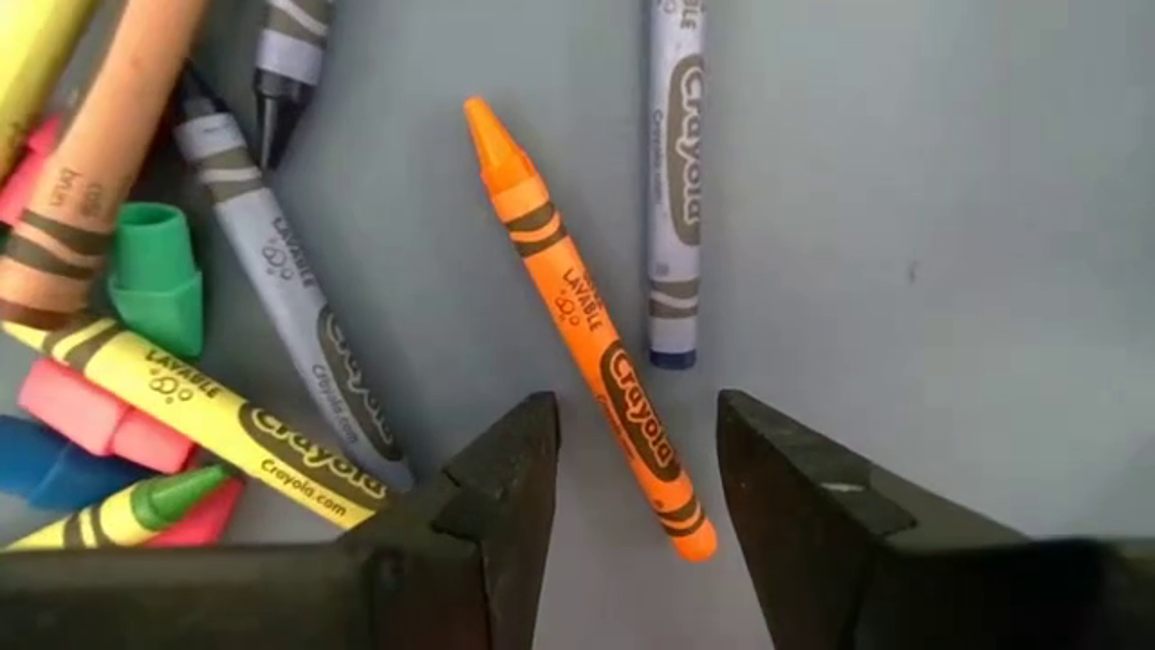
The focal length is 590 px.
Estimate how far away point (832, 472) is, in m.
0.071
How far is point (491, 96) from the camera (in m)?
0.091
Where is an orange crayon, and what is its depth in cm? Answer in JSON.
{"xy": [527, 213], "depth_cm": 9.0}
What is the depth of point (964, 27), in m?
0.100
